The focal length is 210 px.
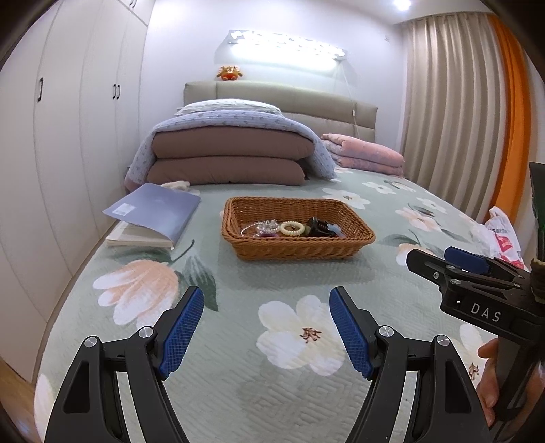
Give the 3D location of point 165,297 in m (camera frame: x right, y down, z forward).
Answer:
(-0.154, 0.095, 0.278)

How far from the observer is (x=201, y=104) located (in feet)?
3.649

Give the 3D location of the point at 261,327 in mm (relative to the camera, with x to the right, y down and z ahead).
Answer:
(-10, 122, 255)

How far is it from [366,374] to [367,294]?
11.39 inches

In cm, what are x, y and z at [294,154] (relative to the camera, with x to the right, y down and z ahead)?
(10.1, -31.1, 78.2)

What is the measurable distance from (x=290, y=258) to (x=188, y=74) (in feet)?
6.506

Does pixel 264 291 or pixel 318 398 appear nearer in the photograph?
pixel 318 398

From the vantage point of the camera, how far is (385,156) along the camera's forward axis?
1.318m

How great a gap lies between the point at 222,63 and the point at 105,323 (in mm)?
2079

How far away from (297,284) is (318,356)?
0.433ft

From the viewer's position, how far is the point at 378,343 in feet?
0.233

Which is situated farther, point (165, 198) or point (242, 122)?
point (242, 122)

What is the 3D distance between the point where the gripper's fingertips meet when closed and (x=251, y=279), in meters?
0.209

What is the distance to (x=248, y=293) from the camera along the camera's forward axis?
0.307 meters

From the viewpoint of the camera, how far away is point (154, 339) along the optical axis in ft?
0.231

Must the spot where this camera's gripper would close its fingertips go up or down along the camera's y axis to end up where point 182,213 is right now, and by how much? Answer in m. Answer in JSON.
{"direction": "up", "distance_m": 0.084}

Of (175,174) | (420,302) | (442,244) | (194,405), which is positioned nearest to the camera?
(194,405)

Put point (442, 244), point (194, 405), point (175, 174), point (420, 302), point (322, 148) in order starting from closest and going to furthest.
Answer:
1. point (194, 405)
2. point (420, 302)
3. point (442, 244)
4. point (175, 174)
5. point (322, 148)

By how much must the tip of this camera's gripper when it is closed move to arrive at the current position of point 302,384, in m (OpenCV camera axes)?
(0.038, 0.132, 0.058)

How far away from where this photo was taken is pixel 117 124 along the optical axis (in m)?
1.165

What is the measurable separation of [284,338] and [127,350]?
0.217 metres

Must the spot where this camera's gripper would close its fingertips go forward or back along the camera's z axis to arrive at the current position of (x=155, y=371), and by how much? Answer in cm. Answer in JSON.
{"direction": "back", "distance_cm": 7.4}

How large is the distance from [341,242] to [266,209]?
201 millimetres

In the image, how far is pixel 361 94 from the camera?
5.642 ft

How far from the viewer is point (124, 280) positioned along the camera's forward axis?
290 millimetres

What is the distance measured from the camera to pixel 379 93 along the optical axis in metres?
1.721
